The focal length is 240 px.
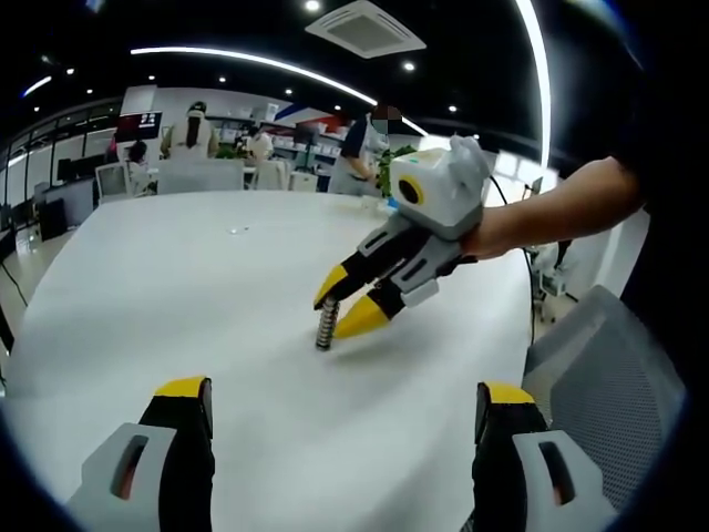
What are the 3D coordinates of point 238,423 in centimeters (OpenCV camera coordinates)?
(-8.1, 10.8, 13.0)

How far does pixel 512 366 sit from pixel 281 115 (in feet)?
18.31

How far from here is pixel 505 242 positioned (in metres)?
0.20

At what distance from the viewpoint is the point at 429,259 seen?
19.2 centimetres

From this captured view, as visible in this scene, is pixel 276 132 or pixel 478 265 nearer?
pixel 478 265

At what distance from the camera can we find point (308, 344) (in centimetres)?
22.8

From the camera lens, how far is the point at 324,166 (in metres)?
4.27

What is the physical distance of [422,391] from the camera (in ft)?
0.64

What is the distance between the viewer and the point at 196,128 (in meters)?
1.54

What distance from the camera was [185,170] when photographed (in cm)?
85.1

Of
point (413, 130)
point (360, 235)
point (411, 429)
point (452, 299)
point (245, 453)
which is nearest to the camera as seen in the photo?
point (245, 453)

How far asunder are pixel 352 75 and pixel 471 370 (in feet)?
16.08

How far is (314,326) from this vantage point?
0.26 m

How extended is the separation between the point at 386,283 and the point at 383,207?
3.707 ft

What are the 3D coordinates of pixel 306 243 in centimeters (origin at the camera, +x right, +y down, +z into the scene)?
(-9.4, -6.7, 49.3)

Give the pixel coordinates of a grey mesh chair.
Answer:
(604, 367)

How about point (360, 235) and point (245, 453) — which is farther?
point (360, 235)

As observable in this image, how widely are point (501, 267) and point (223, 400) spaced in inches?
34.02
